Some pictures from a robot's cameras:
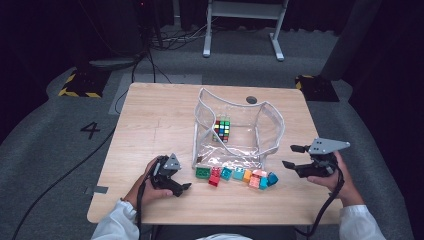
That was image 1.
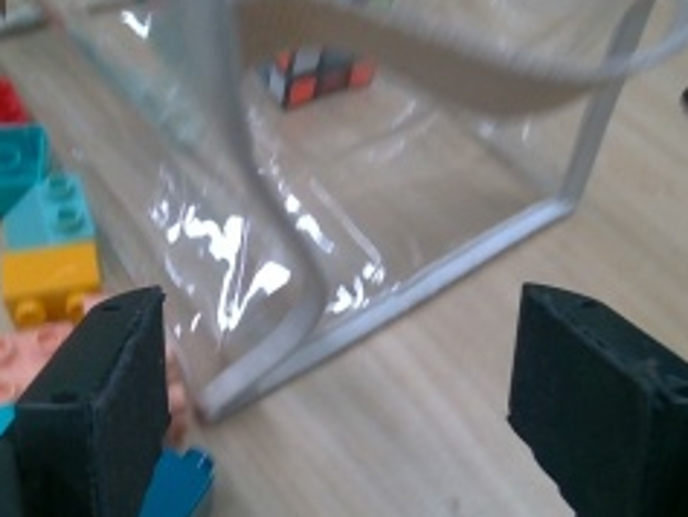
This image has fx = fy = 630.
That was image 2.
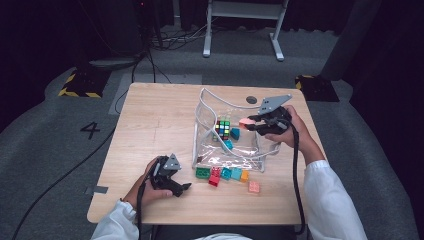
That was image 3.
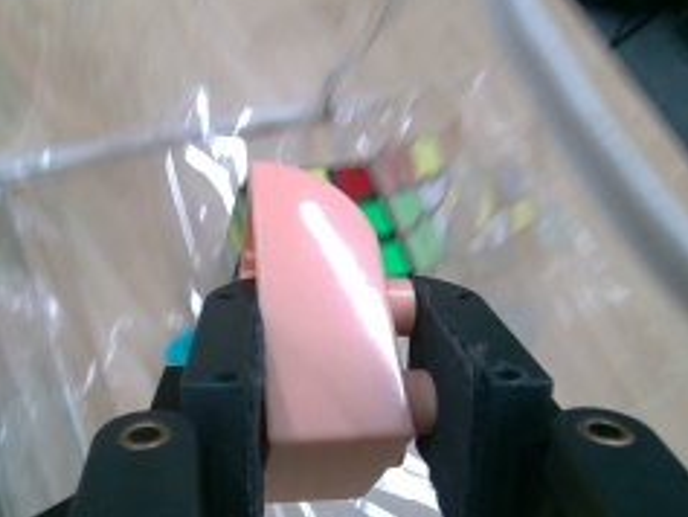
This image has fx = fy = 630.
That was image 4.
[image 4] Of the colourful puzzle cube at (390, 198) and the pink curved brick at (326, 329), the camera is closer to the pink curved brick.
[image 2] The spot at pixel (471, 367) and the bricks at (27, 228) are 175 mm apart.
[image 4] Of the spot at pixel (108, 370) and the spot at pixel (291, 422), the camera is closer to the spot at pixel (291, 422).
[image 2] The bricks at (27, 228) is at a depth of 221 mm.
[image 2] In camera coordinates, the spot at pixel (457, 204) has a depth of 302 mm.
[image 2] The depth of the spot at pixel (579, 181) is 301 mm.
